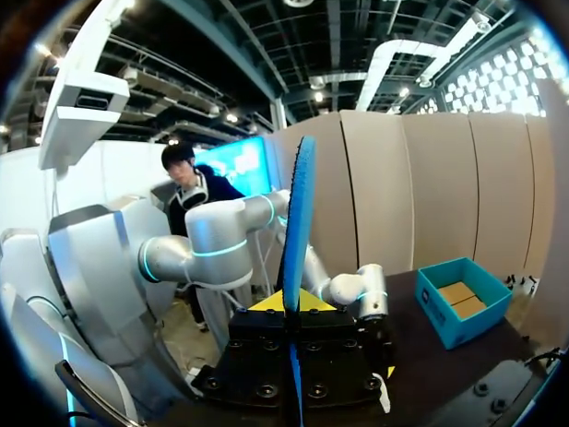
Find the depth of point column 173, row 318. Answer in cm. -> 194.9 cm
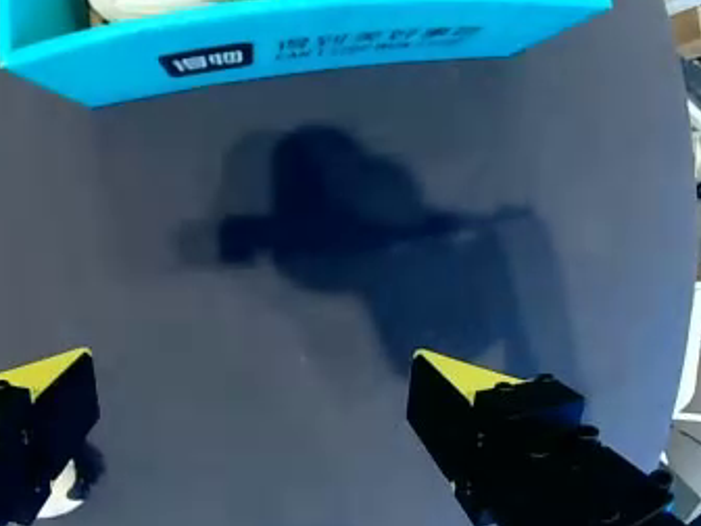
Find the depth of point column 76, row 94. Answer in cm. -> 23.5 cm
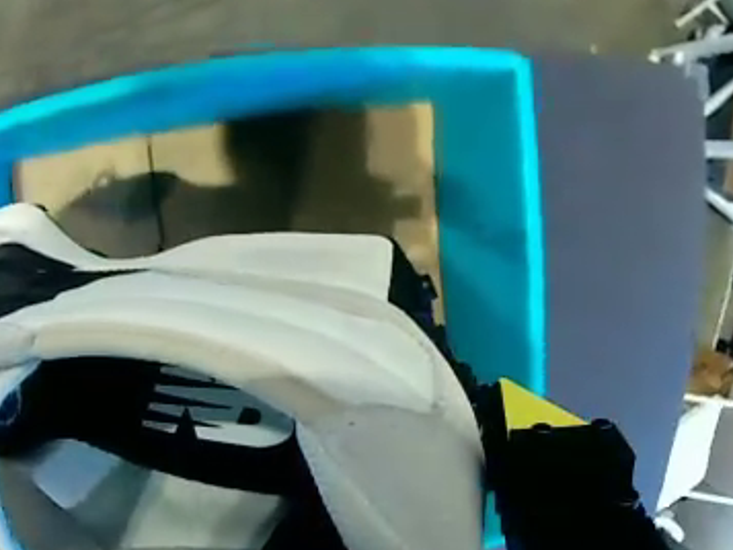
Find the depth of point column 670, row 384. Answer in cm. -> 42.2 cm
